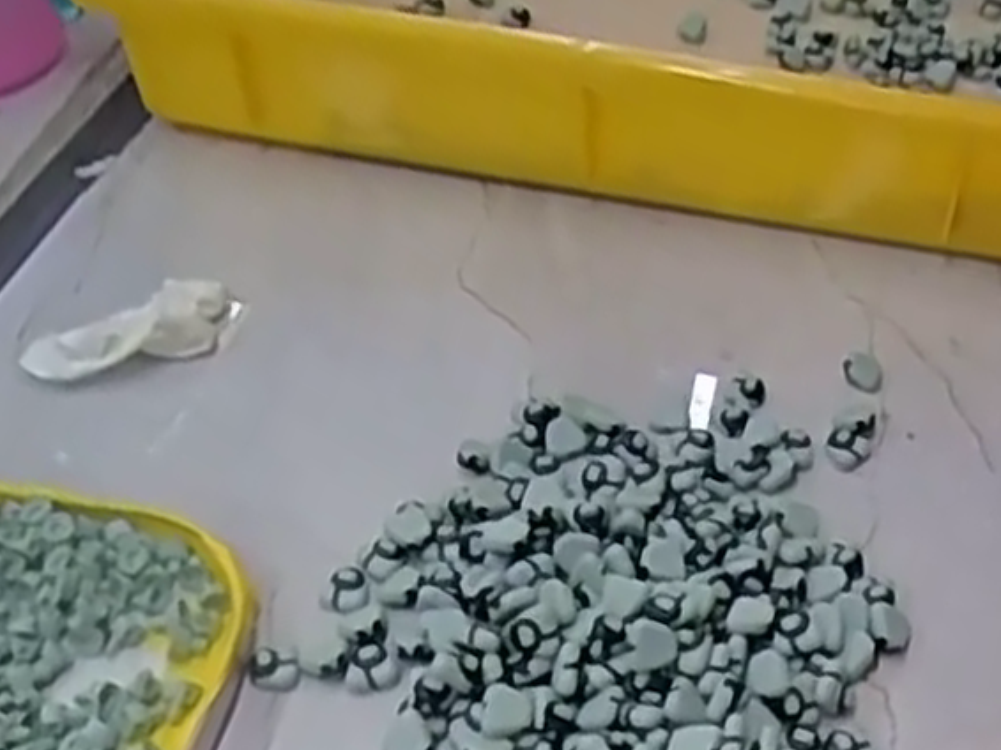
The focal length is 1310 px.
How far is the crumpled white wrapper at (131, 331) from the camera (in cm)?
39.9
